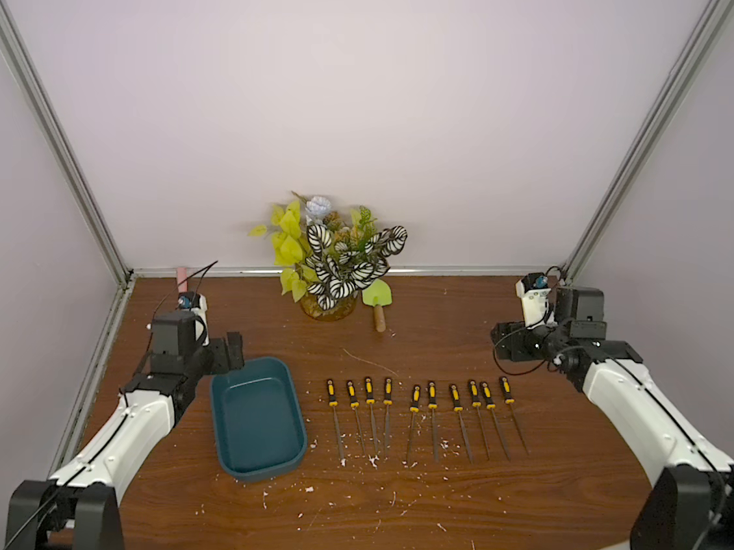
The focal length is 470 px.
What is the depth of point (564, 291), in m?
0.692
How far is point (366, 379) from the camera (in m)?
1.019
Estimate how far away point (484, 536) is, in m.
0.827
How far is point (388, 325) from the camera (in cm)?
111.7
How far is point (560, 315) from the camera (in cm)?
69.9
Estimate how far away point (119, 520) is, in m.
0.461
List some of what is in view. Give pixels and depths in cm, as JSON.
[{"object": "green trowel wooden handle", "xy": [379, 296], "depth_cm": 119.3}, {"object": "potted artificial plant", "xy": [325, 258], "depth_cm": 90.1}]
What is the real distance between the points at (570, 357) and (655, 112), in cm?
62.1
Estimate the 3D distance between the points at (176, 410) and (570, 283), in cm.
109.8
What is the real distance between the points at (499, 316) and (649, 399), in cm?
63.7
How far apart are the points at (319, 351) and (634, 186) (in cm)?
77.9
